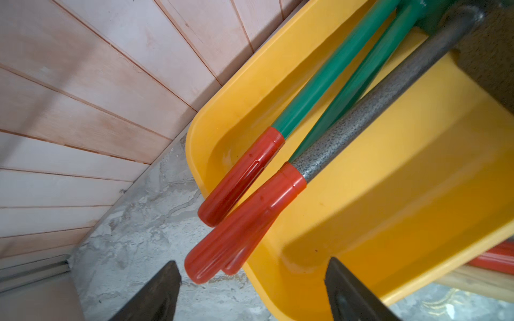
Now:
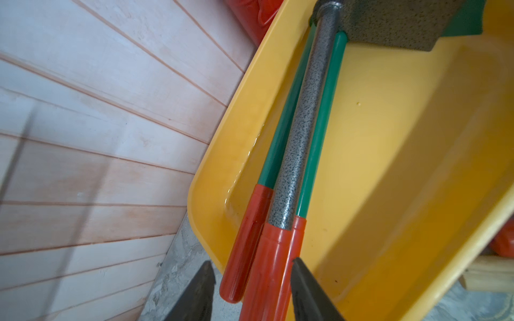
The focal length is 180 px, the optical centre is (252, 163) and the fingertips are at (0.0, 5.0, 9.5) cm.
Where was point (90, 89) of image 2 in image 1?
out of view
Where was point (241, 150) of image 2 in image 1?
[258, 97]
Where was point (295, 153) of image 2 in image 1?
[352, 122]
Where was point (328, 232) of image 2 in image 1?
[324, 207]
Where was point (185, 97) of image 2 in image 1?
[214, 6]
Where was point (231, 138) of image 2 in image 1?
[256, 80]
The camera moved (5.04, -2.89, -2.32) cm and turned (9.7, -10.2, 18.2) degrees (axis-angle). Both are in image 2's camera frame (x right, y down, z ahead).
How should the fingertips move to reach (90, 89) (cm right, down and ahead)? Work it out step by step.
Same point in image 1: out of view, so can't triangulate
Depth ≈ 20.4 cm
Right of the camera ≈ -18.4 cm
Down from the camera ≈ -8.0 cm
Offset = (right, down, depth) − fingertips = (-18.4, -8.0, 20.4) − (0.0, 5.0, 9.5) = (-18.4, -13.0, 10.9) cm
Between the fingers? no
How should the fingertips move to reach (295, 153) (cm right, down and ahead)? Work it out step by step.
Same point in image 1: (352, 122)
Lens distortion: small
Corrected for the turn = (352, 122) rotated by (-9.7, 10.2, -18.2) degrees = (378, 114)
Shift in x = 378 − 295 = 83 px
Pixels from centre = 378 − 252 = 126 px
Depth = (focal length × move right − pixels from centre × move ahead) ÷ shift = (180 × 5.04 − 126 × (-2.32)) ÷ 83 = (907.2 − (-292.32)) ÷ 83 = 1199.52 ÷ 83 = 14.5 cm
Right of the camera = (x − centre x) × depth ÷ focal length = (295 − 252) × 14.5 ÷ 180 = 3.5 cm
Down from the camera = (y − centre y) × depth ÷ focal length = (153 − 163) × 14.5 ÷ 180 = -0.8 cm
Offset = (right, down, depth) − fingertips = (3.5, -0.8, 14.5) − (0.0, 5.0, 9.5) = (3.5, -5.8, 5.0) cm
Between the fingers? no
